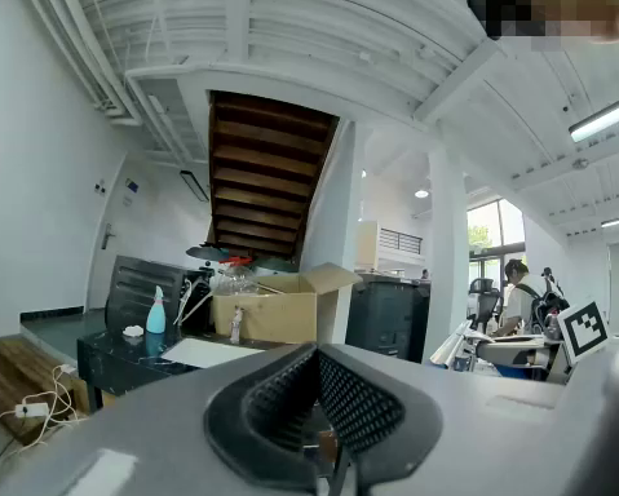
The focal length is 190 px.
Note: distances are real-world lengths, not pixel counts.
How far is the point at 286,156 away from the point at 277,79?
2.852 ft

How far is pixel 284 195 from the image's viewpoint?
7.862 feet

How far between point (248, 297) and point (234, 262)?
28.7 centimetres

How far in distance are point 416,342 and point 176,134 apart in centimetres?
330.5

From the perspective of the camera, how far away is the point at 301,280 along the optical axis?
1406mm

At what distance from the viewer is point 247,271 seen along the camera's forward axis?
1.147 meters

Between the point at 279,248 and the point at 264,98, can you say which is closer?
the point at 264,98

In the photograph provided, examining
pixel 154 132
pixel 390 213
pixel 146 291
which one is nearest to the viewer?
pixel 146 291

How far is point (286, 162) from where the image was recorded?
6.677 ft

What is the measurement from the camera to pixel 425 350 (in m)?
1.342

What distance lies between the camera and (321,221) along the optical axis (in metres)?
2.155

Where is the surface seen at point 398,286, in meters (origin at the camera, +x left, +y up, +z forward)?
(-0.711, -0.303, 1.453)

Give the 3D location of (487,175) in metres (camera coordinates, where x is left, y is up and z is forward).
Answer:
(-2.007, 0.842, 1.662)

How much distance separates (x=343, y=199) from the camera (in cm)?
154.4

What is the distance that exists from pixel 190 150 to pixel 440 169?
3.066 meters

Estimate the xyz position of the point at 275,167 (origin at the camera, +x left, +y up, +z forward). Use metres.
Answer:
(0.364, 0.874, 2.009)

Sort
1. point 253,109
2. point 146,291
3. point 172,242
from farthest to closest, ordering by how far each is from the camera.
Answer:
point 172,242 > point 253,109 > point 146,291

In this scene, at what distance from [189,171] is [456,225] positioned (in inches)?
138.00

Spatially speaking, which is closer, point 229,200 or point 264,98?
point 264,98

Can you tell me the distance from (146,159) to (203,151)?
3.200ft

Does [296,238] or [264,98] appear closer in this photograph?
[264,98]

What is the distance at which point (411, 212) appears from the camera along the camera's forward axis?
6.330 meters

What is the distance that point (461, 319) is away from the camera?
1224mm
